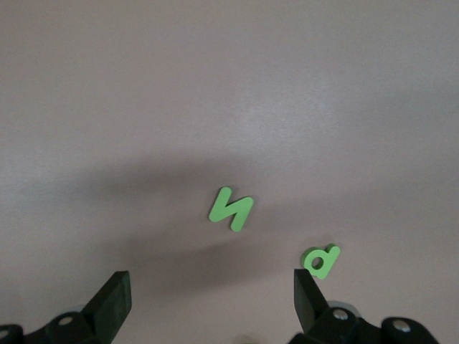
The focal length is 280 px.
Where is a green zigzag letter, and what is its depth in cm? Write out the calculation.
Pixel: (239, 208)
Edges: (215, 202), (246, 216)
Apparent size = sqrt((246 - 215)^2 + (216 - 202)^2) = 34 px
Real size: about 2.9 cm
Distance = focal length * real size / apparent size = 280 * 2.9 / 34 = 23.9 cm
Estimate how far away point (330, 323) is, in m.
0.10
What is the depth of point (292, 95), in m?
0.23
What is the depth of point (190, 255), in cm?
24.2
